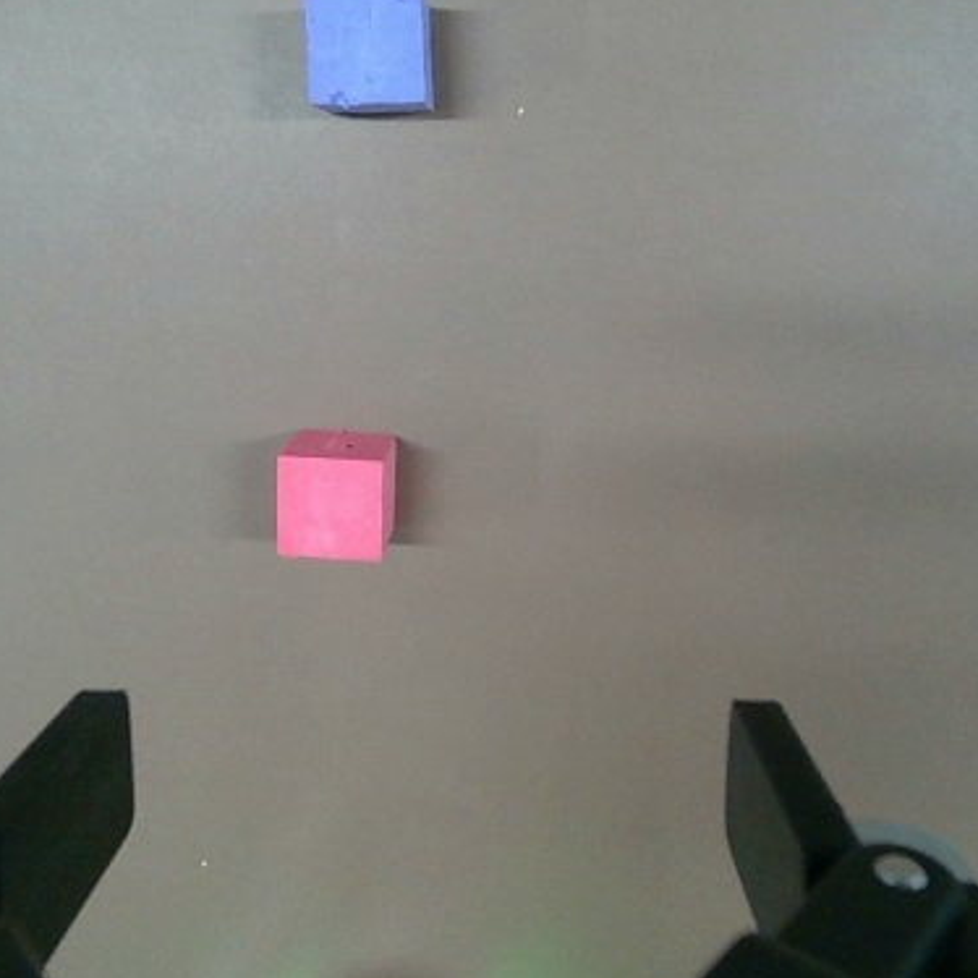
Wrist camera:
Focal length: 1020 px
Need to align with the purple-blue cube at <367, 53>: what's my horizontal and vertical correction?
Left: 5.6 cm and up: 19.6 cm.
Is the red cube at <341, 495> on the left or right of the gripper as seen in the photo?
Left.
how far ahead of the gripper tips is the purple-blue cube at <367, 53> along its axis
37.9 cm.
how far in front of the tool tip is the red cube at <341, 495>, along the approach
40.4 cm.
